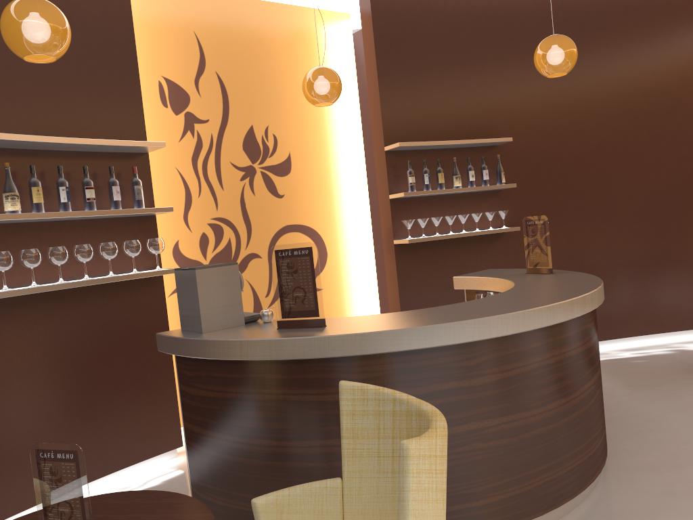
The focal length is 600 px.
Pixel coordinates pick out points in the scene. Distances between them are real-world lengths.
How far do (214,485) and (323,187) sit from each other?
357cm

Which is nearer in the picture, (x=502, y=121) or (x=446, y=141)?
(x=446, y=141)

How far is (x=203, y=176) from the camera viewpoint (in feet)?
17.5

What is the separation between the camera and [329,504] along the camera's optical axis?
6.92 feet

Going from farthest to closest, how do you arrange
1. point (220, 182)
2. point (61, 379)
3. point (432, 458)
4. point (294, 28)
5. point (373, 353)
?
point (294, 28)
point (220, 182)
point (61, 379)
point (373, 353)
point (432, 458)

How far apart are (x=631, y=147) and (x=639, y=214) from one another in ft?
2.32

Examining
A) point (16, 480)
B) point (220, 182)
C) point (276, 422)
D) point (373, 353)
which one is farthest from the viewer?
point (220, 182)

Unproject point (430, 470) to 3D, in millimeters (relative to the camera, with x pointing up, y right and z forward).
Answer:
(-537, 214, 1535)

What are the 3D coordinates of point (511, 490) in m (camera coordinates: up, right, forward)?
(-1.08, 0.77, 2.82)

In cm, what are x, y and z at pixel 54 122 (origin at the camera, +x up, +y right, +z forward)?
(87, -185, 381)

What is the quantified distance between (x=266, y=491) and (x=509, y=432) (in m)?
1.18

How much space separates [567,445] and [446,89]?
3.84m

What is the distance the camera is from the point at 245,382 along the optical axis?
2860mm

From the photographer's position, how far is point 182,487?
12.8 ft

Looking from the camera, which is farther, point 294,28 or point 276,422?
point 294,28

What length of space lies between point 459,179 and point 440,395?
11.1 ft

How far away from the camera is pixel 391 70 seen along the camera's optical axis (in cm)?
559

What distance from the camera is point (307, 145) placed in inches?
235

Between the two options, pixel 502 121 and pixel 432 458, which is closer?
pixel 432 458

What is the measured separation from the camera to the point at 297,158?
19.3 feet

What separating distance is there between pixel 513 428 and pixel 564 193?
4017mm

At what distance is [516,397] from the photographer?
111 inches

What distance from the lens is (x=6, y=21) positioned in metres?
2.69
